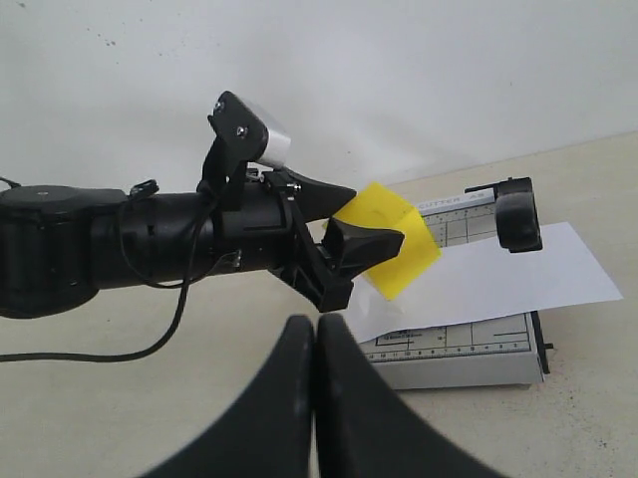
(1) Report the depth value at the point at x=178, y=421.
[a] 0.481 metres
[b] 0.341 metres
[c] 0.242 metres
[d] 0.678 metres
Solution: a
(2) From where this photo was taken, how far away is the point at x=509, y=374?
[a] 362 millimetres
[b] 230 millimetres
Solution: a
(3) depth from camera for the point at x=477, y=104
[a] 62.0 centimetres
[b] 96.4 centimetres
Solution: a
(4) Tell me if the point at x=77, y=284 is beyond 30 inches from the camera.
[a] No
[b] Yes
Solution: a
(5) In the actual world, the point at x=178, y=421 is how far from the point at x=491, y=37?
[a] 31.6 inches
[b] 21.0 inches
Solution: b
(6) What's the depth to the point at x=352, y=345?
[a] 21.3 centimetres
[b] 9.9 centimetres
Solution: b
